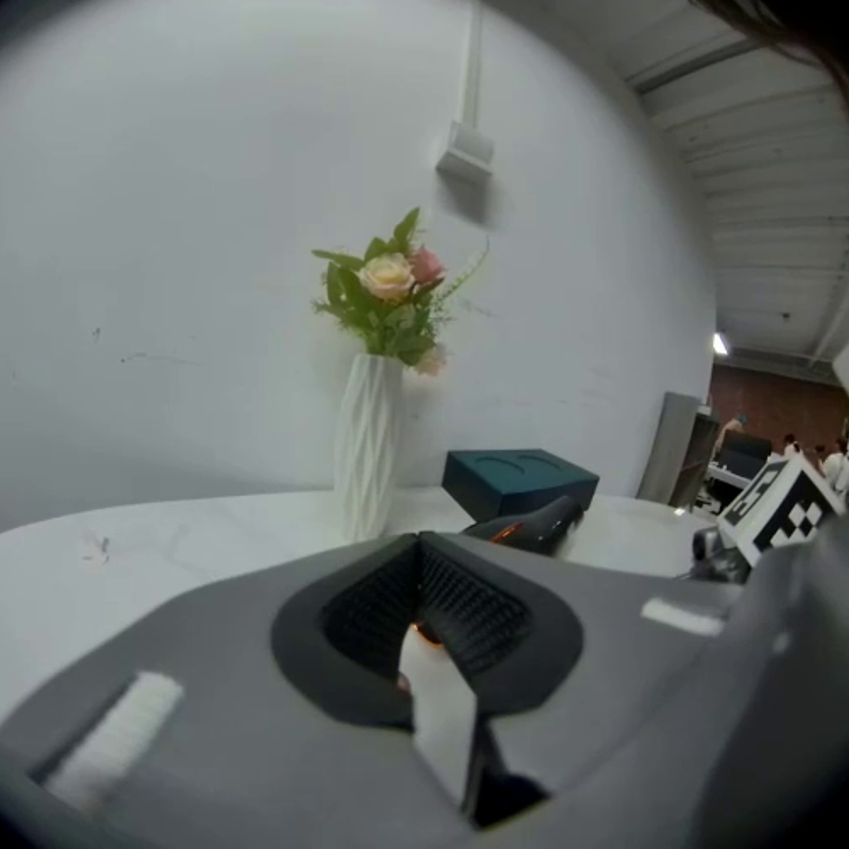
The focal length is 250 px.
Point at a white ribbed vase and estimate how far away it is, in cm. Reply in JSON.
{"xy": [367, 449], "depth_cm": 23.9}
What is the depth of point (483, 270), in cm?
38.3
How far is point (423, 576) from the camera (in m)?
0.10
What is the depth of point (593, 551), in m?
0.29
